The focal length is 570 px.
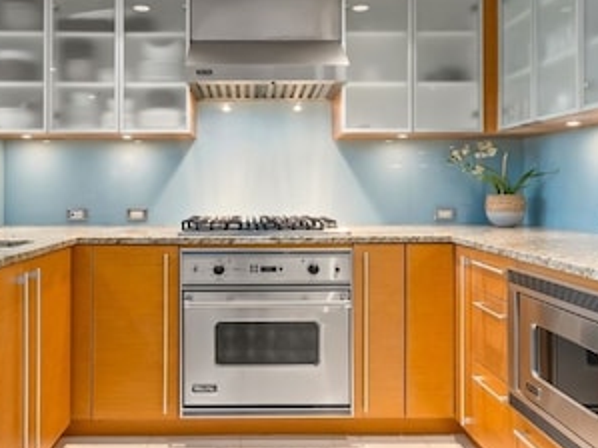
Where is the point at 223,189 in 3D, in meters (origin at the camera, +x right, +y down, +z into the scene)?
(-0.46, -0.21, 3.35)

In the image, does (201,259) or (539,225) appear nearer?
(201,259)

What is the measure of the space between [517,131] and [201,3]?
183cm

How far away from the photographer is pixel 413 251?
108 inches

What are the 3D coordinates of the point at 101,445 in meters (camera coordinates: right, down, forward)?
(-0.92, 1.01, 2.66)

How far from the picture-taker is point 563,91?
245 centimetres

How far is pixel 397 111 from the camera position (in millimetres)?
3093

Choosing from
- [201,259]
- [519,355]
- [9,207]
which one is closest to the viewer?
[519,355]

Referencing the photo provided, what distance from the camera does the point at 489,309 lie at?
7.87ft

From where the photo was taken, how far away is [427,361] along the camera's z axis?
109 inches

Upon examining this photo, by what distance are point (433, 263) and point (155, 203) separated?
5.28 feet

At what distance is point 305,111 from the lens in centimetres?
336

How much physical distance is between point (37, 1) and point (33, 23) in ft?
0.39

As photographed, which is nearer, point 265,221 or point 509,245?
point 509,245

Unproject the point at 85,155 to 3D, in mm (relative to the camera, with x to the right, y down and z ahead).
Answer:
(-1270, -413, 3272)

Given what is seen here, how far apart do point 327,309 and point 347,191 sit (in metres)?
0.92

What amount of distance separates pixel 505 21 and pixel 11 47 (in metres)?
2.61

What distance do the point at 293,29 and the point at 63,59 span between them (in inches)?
48.9

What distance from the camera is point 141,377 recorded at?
105 inches

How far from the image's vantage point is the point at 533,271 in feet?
6.78

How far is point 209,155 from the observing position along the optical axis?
10.9ft

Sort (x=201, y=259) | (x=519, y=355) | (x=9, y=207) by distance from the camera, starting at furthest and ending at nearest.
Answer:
(x=9, y=207) → (x=201, y=259) → (x=519, y=355)
